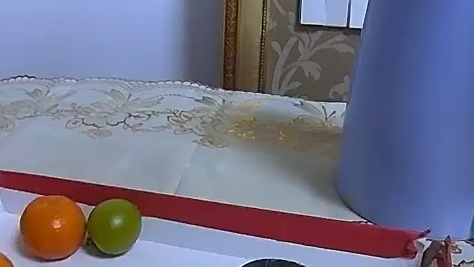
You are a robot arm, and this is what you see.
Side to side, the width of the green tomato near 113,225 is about 3.5 centimeters.
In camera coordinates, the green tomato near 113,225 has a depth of 29.1 centimeters.
